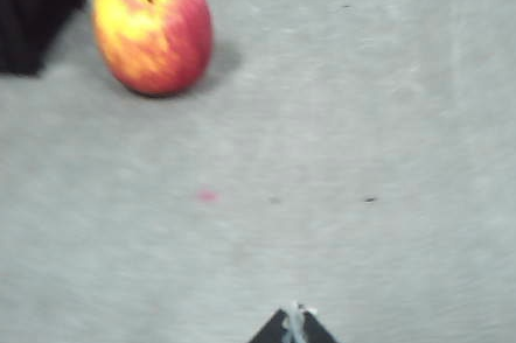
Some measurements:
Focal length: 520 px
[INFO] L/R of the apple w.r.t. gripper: left
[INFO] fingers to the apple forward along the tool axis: 21.5 centimeters
